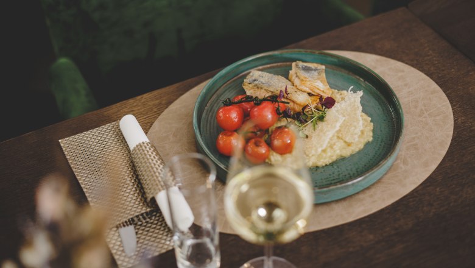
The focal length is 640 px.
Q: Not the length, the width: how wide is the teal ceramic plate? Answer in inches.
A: 10.7 inches
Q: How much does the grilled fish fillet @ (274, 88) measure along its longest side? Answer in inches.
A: 4.1 inches
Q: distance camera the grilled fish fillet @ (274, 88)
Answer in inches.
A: 34.3 inches
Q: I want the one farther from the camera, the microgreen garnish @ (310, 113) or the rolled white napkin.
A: the microgreen garnish
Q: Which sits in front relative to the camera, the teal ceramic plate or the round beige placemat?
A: the round beige placemat
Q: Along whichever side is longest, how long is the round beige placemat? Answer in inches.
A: 14.9 inches
